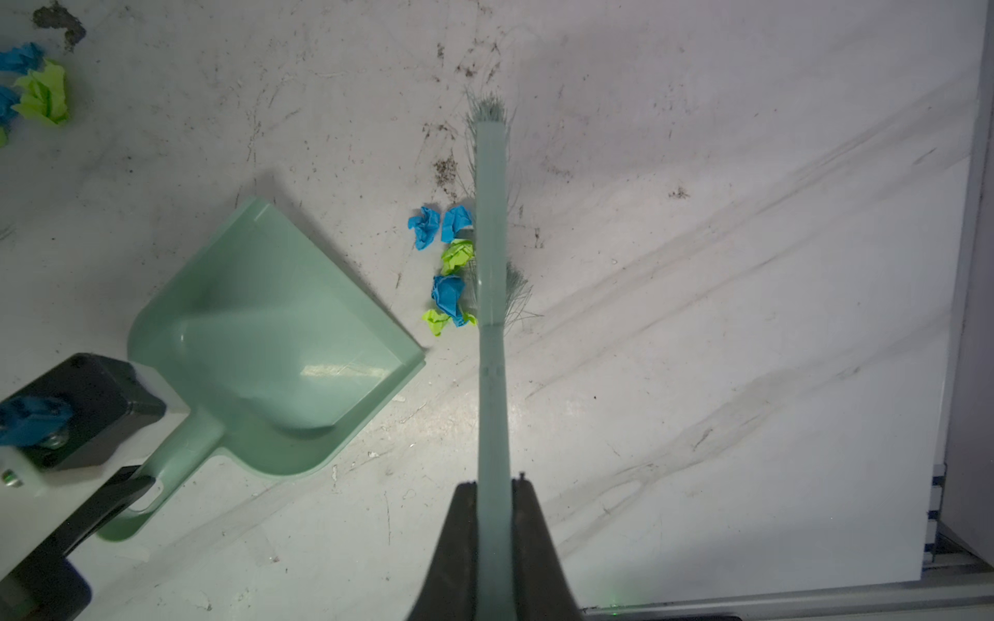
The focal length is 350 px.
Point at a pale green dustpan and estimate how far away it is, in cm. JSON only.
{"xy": [277, 350], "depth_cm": 24.8}
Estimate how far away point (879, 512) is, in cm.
26.9
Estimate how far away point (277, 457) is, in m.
0.242
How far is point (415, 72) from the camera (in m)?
0.222
